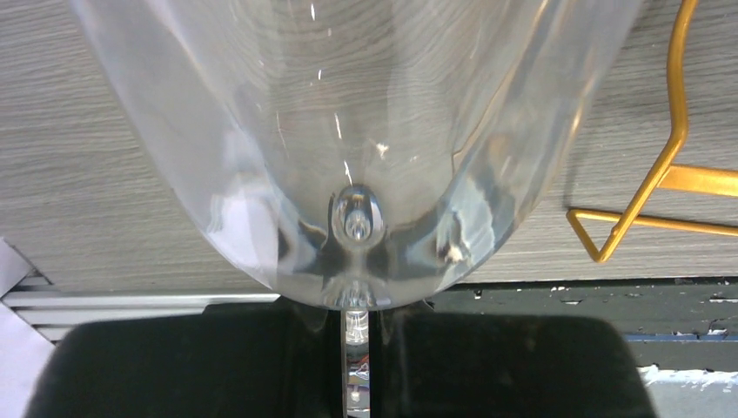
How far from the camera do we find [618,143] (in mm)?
193

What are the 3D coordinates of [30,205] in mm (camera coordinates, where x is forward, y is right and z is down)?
(274, -250, -4)

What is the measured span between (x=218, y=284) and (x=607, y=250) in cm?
27.4

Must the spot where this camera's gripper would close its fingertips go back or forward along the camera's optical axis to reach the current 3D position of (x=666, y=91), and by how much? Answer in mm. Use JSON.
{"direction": "forward", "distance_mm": 25}

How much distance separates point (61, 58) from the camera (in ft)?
0.651

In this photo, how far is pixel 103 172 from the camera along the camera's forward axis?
0.245 m

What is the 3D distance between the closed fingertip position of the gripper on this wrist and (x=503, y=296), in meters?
0.169

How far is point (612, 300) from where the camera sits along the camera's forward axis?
267 mm

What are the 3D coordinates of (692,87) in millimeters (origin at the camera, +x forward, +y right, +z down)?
(172, 149, -57)

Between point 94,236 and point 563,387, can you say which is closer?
point 563,387

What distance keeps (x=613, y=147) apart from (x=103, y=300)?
16.48 inches

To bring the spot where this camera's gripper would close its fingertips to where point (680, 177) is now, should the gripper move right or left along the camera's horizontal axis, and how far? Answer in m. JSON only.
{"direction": "right", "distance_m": 0.129}

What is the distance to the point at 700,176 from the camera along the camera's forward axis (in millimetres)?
148

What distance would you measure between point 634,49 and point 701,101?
4.5 cm

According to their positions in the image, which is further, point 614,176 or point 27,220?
point 27,220

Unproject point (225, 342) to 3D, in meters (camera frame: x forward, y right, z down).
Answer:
(0.032, -0.012, 0.012)

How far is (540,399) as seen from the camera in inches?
1.18

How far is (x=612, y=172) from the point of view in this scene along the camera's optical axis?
0.668 ft

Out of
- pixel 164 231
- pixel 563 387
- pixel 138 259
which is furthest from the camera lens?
pixel 138 259

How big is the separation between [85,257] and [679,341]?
47.3cm

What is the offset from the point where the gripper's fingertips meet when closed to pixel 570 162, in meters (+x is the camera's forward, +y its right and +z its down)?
(0.053, 0.112, -0.044)

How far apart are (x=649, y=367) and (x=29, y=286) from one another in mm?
489

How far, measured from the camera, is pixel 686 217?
216 mm

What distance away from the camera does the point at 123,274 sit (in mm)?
315

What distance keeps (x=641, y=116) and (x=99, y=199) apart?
335mm

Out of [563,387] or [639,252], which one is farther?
[639,252]

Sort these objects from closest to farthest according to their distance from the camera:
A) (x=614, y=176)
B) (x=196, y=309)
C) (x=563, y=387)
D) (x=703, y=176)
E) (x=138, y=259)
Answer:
(x=563, y=387), (x=703, y=176), (x=614, y=176), (x=138, y=259), (x=196, y=309)
